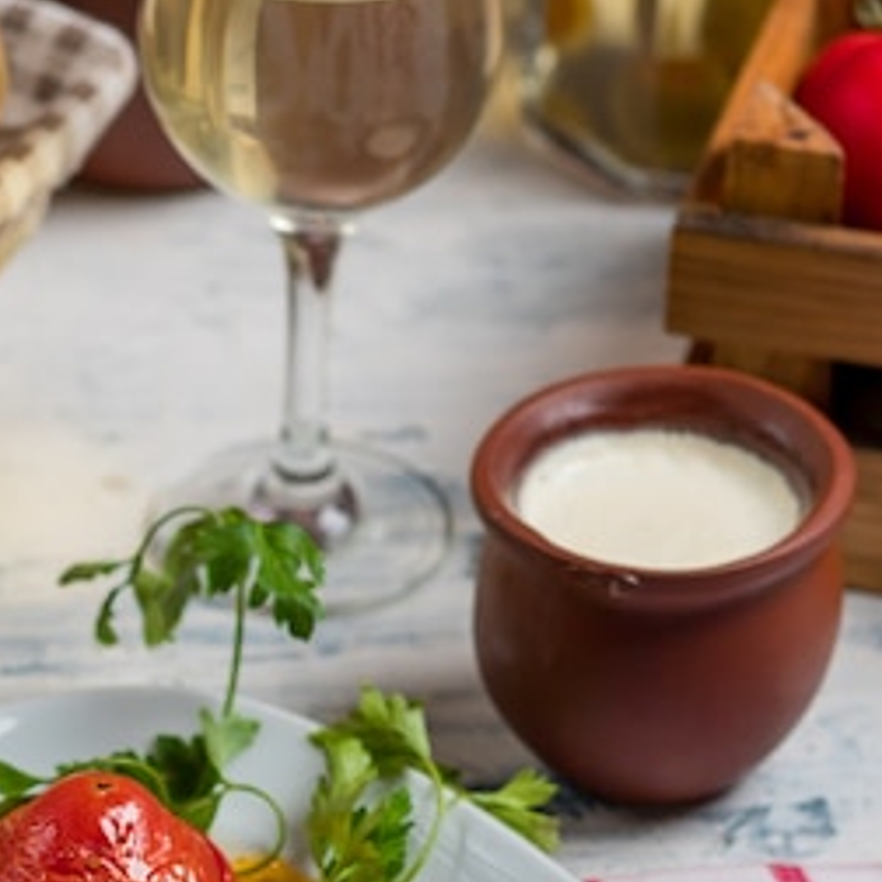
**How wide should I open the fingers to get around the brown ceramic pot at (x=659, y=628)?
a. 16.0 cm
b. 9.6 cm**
b. 9.6 cm

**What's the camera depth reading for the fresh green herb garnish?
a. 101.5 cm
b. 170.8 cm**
a. 101.5 cm

